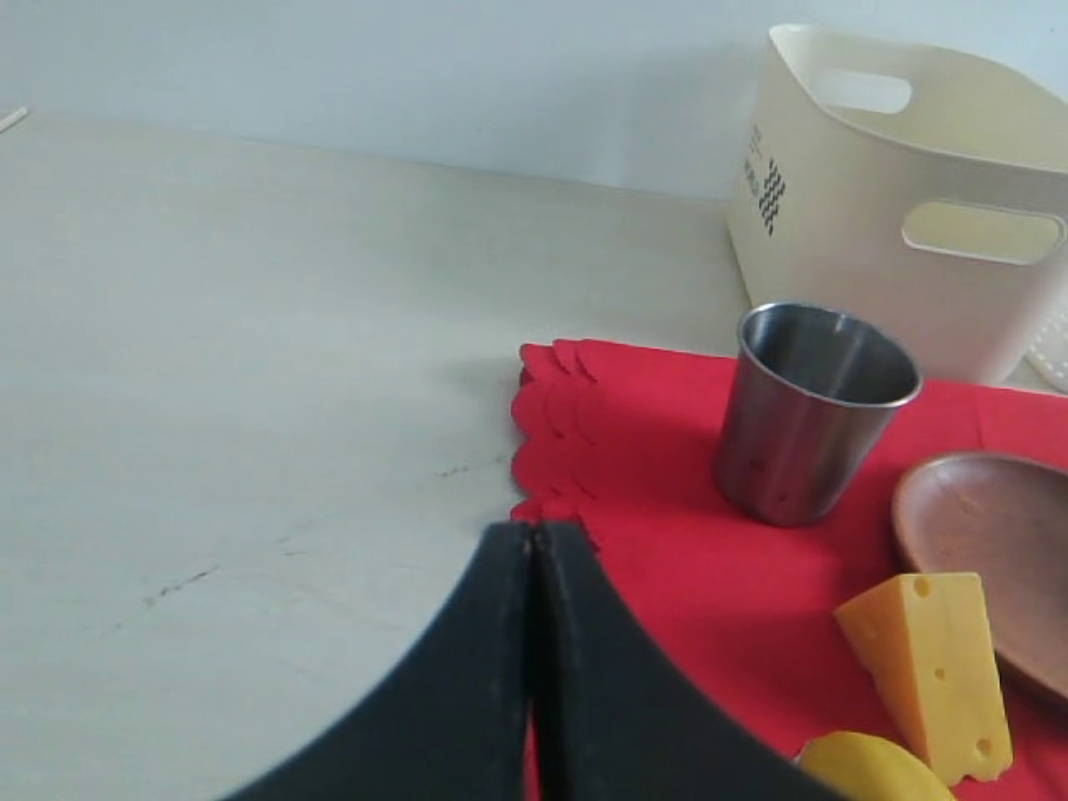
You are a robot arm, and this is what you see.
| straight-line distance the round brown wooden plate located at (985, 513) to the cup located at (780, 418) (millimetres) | 127 |
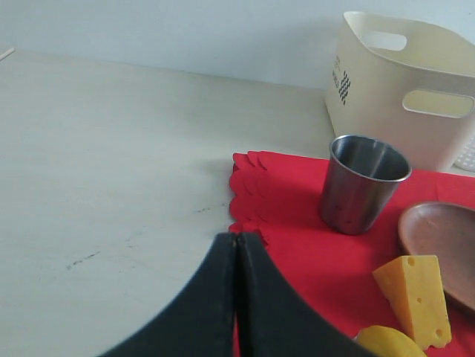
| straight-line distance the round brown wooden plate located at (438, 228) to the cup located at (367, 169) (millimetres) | 96 |
